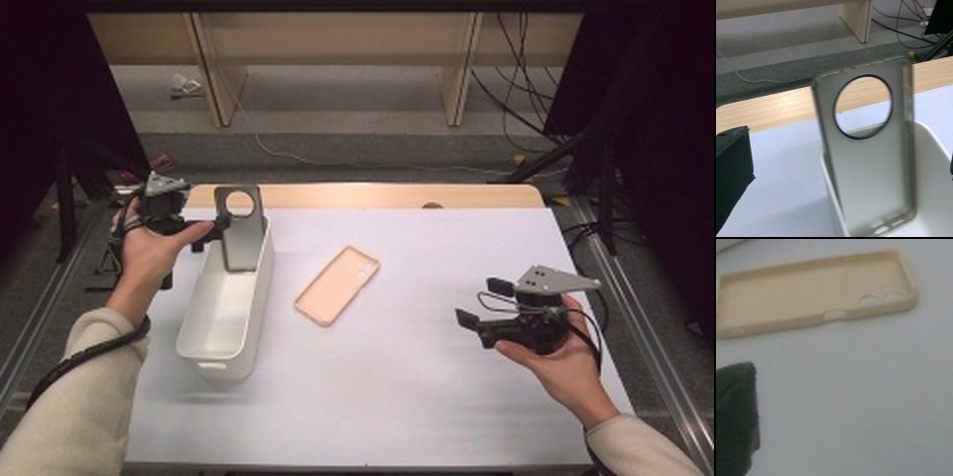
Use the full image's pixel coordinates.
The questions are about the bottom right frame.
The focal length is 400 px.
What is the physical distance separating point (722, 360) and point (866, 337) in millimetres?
108

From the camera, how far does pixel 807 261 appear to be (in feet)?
1.219

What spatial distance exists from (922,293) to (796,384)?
0.135 metres

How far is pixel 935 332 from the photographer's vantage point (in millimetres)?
299

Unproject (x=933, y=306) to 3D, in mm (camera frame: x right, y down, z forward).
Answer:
(81, -41, 322)

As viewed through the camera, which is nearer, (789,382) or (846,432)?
(846,432)

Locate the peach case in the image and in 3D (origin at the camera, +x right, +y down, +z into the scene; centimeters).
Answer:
(813,293), at (-1.7, -5.5, 34.9)

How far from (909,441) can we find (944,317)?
11.8cm

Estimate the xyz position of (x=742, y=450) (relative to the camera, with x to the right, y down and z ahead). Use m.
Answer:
(-0.019, 0.020, 0.087)

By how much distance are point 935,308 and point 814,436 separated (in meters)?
0.146

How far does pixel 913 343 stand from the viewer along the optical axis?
293mm

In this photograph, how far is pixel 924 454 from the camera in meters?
0.228

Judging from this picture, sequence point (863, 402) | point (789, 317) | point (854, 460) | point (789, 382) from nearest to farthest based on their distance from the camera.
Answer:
point (854, 460) → point (863, 402) → point (789, 382) → point (789, 317)

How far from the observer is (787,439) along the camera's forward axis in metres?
0.249

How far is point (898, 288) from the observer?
1.124ft

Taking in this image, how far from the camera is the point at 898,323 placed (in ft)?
1.024

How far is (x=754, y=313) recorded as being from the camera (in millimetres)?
337

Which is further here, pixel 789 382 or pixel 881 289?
pixel 881 289
